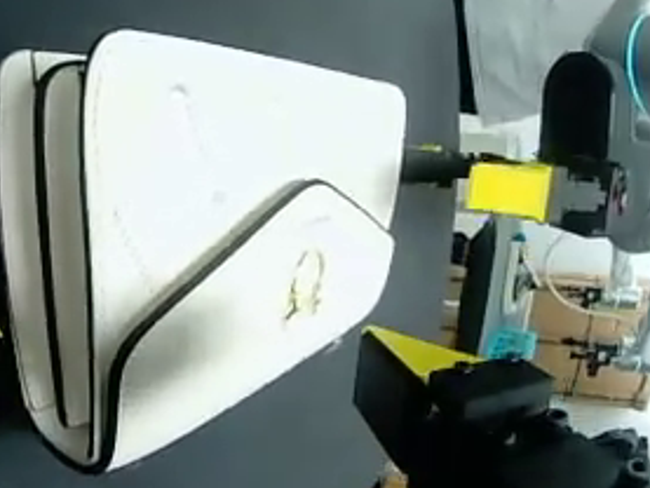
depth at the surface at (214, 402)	6.5 inches
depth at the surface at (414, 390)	3.9 inches
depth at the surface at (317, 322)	8.7 inches
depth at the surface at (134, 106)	4.4 inches
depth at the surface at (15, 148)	4.9 inches
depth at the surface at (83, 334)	4.8 inches
